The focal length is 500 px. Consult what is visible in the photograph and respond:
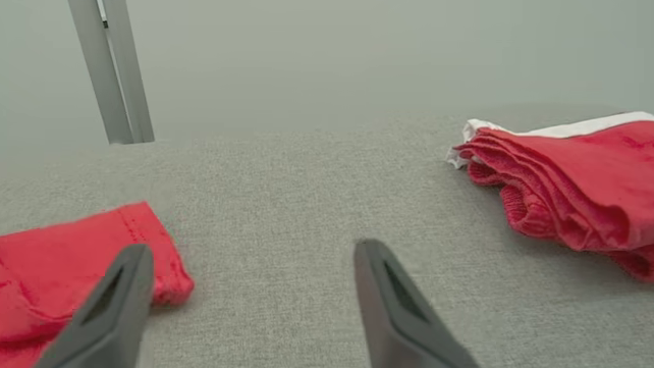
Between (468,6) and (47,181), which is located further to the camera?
(468,6)

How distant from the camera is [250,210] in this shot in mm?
327

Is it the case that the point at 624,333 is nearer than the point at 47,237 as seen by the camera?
Yes

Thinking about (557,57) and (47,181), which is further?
(557,57)

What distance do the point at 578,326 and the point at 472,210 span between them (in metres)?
0.098

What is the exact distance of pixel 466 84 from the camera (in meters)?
0.816

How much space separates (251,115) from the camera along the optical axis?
0.776 m

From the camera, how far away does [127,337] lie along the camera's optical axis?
0.268 ft

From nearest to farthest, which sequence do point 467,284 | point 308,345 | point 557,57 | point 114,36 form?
point 308,345, point 467,284, point 114,36, point 557,57

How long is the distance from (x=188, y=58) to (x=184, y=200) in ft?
1.433

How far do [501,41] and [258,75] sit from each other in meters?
0.355

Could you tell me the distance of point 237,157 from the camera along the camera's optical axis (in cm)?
40.5

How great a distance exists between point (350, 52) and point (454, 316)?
22.37 inches

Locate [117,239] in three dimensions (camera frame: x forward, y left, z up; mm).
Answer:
(272, 119, -32)

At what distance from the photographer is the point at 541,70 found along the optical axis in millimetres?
829

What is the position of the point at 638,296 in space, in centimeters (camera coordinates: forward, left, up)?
(26.9, -15.0, -5.5)

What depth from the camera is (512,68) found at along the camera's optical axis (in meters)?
0.820

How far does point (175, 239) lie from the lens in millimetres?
298

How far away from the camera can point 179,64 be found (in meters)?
0.719

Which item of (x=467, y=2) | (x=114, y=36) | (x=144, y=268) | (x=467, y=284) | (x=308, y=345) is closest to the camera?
(x=144, y=268)

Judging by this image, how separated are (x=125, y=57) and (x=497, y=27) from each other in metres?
0.535

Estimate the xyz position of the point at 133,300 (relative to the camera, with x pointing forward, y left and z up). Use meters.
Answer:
(0.088, 0.035, -0.022)

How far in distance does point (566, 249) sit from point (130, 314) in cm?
26.9
